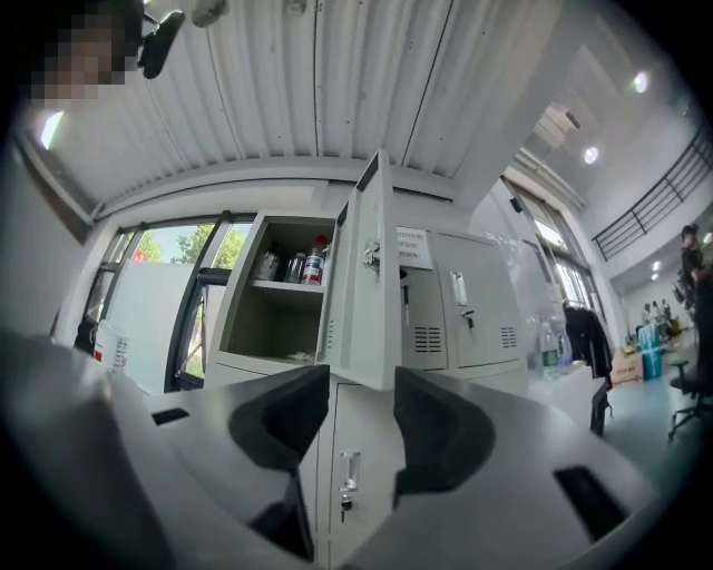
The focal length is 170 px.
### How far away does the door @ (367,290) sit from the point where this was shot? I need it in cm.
23.8 centimetres

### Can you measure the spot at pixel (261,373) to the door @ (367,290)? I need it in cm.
29.9 centimetres

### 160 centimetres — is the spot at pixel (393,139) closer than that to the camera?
Yes

